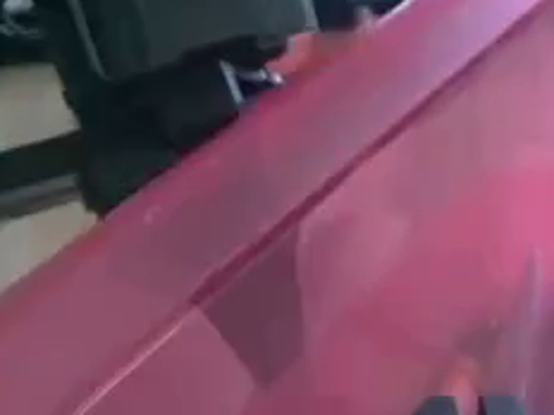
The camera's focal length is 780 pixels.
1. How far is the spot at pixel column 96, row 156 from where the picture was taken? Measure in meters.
About 0.206 m.
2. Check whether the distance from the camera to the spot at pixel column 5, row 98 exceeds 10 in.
Yes.
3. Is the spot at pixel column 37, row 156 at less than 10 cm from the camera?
No.
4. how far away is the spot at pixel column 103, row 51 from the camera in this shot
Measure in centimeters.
About 18.0 cm.
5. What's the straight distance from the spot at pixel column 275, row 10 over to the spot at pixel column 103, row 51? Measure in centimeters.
About 3.9 cm.
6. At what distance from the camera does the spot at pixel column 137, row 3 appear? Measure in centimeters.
About 17.3 cm.
